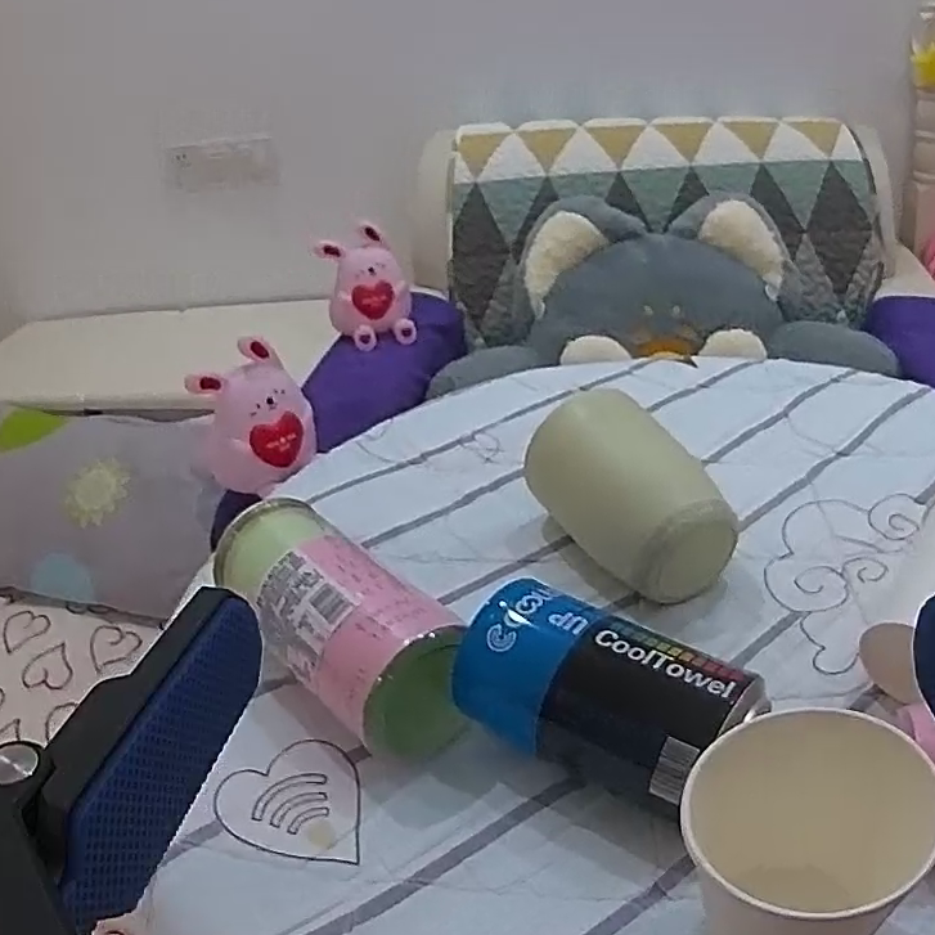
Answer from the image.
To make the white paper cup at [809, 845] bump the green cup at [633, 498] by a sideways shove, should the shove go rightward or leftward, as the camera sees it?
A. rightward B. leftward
B
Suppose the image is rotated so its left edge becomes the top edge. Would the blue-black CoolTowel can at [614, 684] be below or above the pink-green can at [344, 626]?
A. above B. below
B
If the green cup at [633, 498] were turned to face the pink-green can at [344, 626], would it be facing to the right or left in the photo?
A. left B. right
A
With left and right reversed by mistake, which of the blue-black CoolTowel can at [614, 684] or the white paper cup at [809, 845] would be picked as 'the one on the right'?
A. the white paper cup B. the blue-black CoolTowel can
B
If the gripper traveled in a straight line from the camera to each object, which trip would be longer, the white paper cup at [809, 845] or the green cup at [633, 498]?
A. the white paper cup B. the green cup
B
